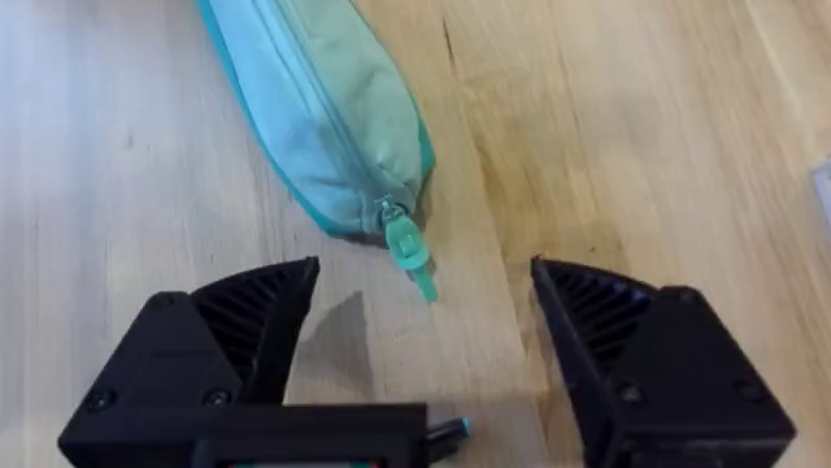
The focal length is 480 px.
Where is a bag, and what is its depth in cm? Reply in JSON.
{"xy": [325, 105], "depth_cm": 19.8}
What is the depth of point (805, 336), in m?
0.250
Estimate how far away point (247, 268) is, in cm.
27.9
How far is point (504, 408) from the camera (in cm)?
25.2
